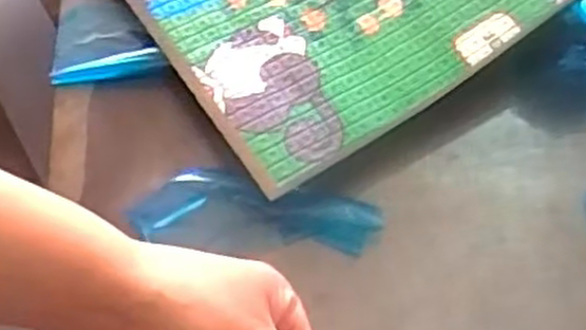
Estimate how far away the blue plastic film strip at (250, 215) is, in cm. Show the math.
Opposite edges: (137, 200), (379, 233)
Physical size ≈ 13.5 cm
Size in the image = √((379 − 137)² + (233 − 200)²) = 244 px
Focal length ≈ 810 px
Depth = focal length × physical size ÷ size in the image = 810 × 13.5 ÷ 244 = 44.8 cm
